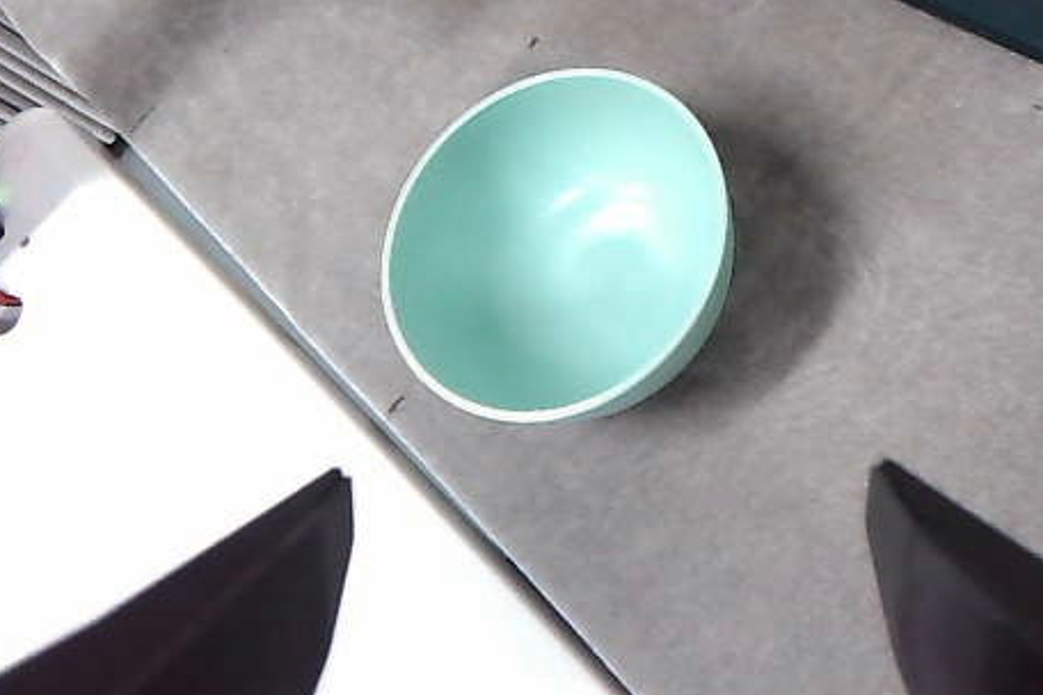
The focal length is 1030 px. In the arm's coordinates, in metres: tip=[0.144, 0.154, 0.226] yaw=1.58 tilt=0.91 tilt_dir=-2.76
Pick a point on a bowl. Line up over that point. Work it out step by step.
Bowl: pixel (561, 248)
Spot straight below the gripper: (906, 652)
Gap right in the image ≈ -0.107 m
Gap up in the image ≈ 0.141 m
Image right, in the arm's axes = (cos(yaw), sin(yaw)) = (cos(1.58), sin(1.58)) = (-0.009, 1.000)
Image up, in the arm's axes = (-sin(yaw), cos(yaw)) = (-1.000, -0.009)
Move = gap right * image right + gap up * image up = -0.107 * (-0.009, 1.000) + 0.141 * (-1.000, -0.009) = (-0.140, -0.108) m
New position = tip + move = (0.144, 0.154) + (-0.140, -0.108) = (0.004, 0.046) m
Length of the move = sqrt((-0.140)^2 + (-0.108)^2) = 0.177 m
Lined up before moving (within 0.02 m)? 0.177 >= 0.02, so no
